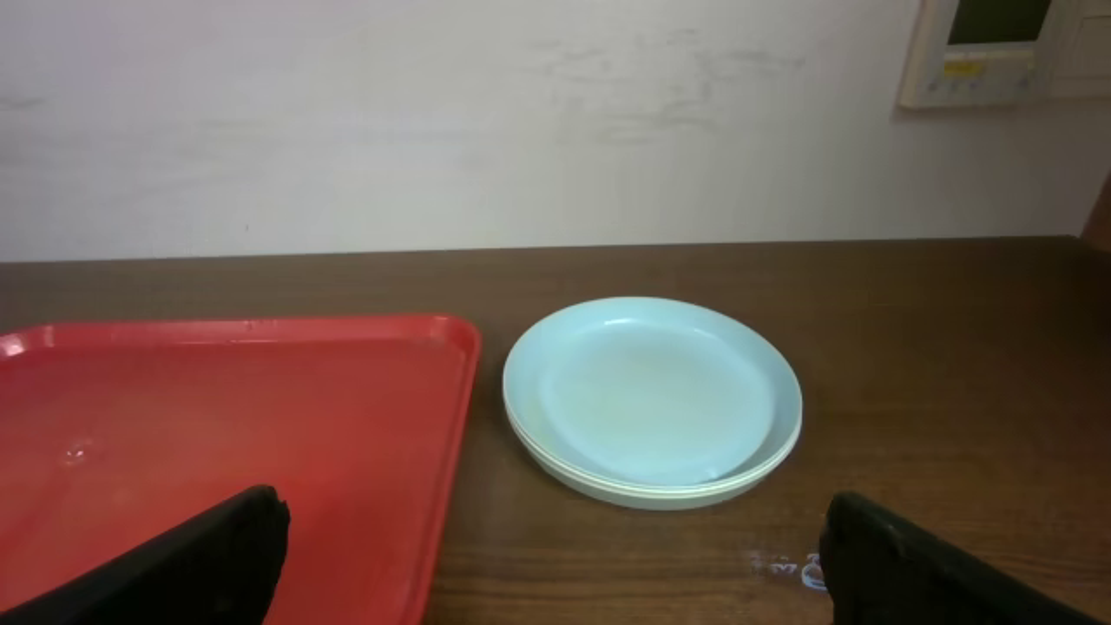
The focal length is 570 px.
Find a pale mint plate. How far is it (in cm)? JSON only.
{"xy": [653, 398], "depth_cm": 37.5}
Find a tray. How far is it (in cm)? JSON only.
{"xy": [170, 414], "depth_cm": 38.6}
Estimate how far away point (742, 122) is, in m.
0.545
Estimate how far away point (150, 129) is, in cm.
56.0
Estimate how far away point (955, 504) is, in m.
0.298
